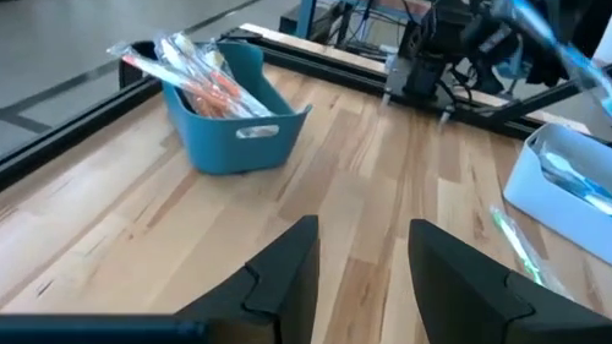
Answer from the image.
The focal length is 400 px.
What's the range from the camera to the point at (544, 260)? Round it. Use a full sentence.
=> The estimated depth of the point at (544, 260) from the camera is 17 inches.
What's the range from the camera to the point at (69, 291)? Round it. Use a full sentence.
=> The estimated depth of the point at (69, 291) from the camera is 12 inches.
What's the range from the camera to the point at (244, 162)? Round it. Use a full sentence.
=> The estimated depth of the point at (244, 162) from the camera is 18 inches.
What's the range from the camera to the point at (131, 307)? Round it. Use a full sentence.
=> The estimated depth of the point at (131, 307) from the camera is 12 inches.
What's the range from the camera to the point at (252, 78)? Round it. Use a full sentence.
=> The estimated depth of the point at (252, 78) from the camera is 22 inches.
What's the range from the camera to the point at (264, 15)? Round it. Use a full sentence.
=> The estimated depth of the point at (264, 15) from the camera is 154 inches.
